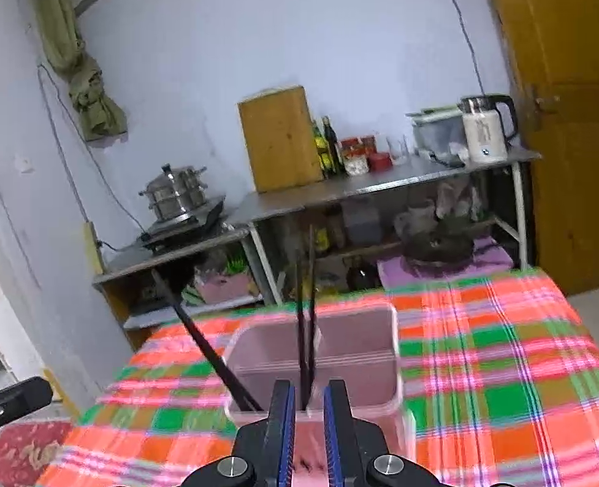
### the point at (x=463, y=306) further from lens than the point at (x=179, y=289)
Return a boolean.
false

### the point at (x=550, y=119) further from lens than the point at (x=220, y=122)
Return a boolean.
false

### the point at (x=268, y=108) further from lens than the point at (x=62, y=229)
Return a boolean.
true

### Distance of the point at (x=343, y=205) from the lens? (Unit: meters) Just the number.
1.66

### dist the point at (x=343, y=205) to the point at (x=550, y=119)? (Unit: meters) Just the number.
0.98

